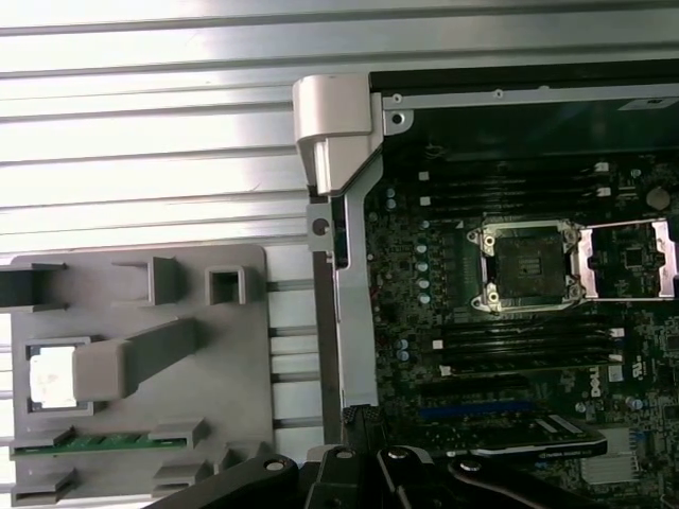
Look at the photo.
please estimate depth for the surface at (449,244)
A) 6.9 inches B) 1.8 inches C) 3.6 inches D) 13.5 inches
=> D) 13.5 inches
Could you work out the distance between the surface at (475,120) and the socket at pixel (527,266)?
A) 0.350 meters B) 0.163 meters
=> B) 0.163 meters
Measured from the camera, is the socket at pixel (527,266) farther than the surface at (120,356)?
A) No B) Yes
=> B) Yes
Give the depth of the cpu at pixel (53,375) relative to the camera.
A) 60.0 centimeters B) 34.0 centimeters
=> B) 34.0 centimeters
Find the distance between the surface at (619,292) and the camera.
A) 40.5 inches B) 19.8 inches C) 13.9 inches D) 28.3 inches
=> C) 13.9 inches
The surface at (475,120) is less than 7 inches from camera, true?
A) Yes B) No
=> B) No
